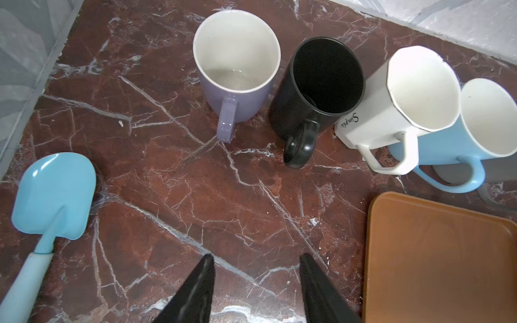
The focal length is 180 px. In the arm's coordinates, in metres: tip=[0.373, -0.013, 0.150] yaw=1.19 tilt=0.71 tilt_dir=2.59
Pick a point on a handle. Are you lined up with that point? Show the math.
Handle: at (462, 190)
Going straight down, the gripper lands at: (239, 230)
Offset right in the picture ≈ 0.237 m
Offset up in the picture ≈ 0.043 m
Picture right, in the arm's axes = (cos(yaw), sin(yaw)) = (cos(1.19), sin(1.19)) = (0.372, 0.928)
Picture up, in the arm's axes = (-sin(yaw), cos(yaw)) = (-0.928, 0.372)
Move = offset right · picture right + offset up · picture up = 0.237 · (0.372, 0.928) + 0.043 · (-0.928, 0.372) = (0.048, 0.236) m
Goal = tip + move = (0.373, -0.013) + (0.048, 0.236) = (0.421, 0.223) m
Distance to move = √(0.048² + 0.236²) = 0.241 m
Lined up (within 0.02 m)? 0.241 ≥ 0.02, so no
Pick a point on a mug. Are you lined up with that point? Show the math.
Mug: at (408, 106)
Going straight down, the gripper lands at: (239, 230)
Offset right in the picture ≈ 0.198 m
Offset up in the picture ≈ 0.137 m
Picture right, in the arm's axes = (cos(yaw), sin(yaw)) = (cos(1.19), sin(1.19)) = (0.372, 0.928)
Picture up, in the arm's axes = (-sin(yaw), cos(yaw)) = (-0.928, 0.372)
Move = offset right · picture right + offset up · picture up = 0.198 · (0.372, 0.928) + 0.137 · (-0.928, 0.372) = (-0.053, 0.235) m
Goal = tip + move = (0.373, -0.013) + (-0.053, 0.235) = (0.320, 0.222) m
Distance to move = √((-0.053)² + 0.235²) = 0.241 m
Lined up (within 0.02 m)? 0.241 ≥ 0.02, so no
